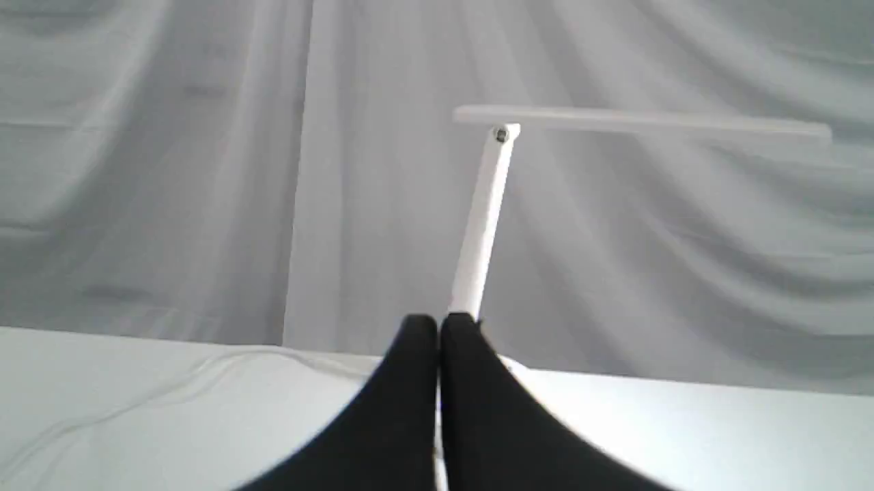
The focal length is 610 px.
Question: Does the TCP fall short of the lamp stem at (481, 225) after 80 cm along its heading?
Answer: no

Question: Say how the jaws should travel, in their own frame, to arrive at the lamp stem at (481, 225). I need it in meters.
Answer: right 0.050 m, then down 0.137 m, then forward 0.422 m

